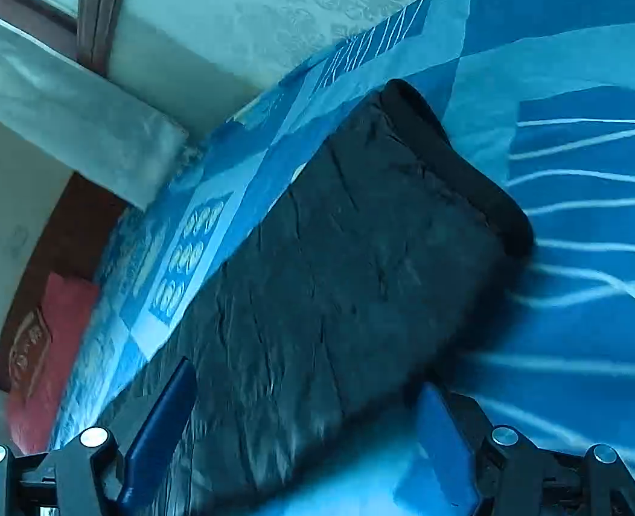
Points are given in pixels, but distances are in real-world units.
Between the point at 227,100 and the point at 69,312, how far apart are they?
1.082 m

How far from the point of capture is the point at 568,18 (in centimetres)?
11.6

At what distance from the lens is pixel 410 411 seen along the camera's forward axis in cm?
10.9

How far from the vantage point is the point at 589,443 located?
6.3 cm

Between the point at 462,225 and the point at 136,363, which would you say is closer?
the point at 462,225

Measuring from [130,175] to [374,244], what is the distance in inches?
20.01

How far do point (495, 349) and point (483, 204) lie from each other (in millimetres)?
41

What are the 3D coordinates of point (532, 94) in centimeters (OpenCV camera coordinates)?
(8.7, -6.6, 12.2)

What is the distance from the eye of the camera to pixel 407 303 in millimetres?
105

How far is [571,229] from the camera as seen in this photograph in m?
0.092

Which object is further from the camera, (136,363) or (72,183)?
(72,183)

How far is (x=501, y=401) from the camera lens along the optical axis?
0.087 meters

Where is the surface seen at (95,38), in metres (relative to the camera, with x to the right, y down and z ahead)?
(-0.341, -0.348, 0.434)

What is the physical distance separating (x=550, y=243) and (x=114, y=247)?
1458 mm

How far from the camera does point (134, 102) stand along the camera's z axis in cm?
45.4

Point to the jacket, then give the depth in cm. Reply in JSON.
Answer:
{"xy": [331, 302], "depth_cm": 12.9}

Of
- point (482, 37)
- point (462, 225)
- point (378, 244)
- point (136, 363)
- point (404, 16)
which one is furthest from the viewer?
point (136, 363)

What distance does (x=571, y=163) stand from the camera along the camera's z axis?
0.099 m
